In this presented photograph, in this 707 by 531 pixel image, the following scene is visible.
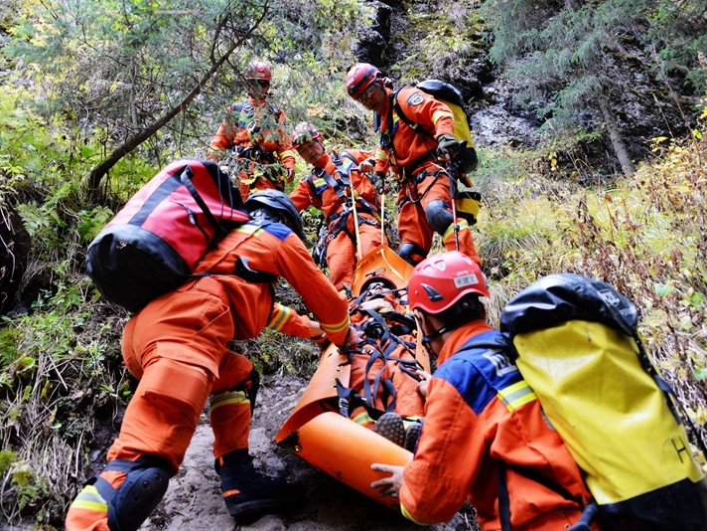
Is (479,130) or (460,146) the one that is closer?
(460,146)

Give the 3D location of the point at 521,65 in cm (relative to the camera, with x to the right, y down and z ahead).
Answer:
(392, -466, 1107)

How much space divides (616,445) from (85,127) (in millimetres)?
5731

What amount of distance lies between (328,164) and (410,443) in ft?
14.6

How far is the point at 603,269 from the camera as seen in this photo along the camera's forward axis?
366cm

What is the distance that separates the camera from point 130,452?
7.90ft

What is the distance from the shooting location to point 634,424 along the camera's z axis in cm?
154

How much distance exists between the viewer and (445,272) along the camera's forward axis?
7.90ft

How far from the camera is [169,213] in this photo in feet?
9.08

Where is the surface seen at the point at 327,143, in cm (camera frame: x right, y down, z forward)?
(-58, -269, 1047)

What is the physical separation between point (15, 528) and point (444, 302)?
9.60 feet

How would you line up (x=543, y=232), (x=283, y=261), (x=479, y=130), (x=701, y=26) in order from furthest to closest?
1. (x=479, y=130)
2. (x=701, y=26)
3. (x=543, y=232)
4. (x=283, y=261)

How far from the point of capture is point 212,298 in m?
2.79

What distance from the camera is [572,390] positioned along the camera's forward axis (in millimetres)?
1637

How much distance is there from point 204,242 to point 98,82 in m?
3.37

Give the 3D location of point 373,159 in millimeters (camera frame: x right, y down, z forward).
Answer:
(286, -1488, 6678)

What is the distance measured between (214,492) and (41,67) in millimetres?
4501

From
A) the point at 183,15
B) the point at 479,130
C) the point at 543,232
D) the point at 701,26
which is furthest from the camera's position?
the point at 479,130

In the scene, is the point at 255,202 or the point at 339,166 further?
the point at 339,166

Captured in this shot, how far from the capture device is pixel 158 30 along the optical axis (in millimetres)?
4578

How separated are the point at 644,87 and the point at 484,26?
4.85m

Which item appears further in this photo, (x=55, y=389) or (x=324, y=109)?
(x=324, y=109)

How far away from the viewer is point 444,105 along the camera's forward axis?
202 inches
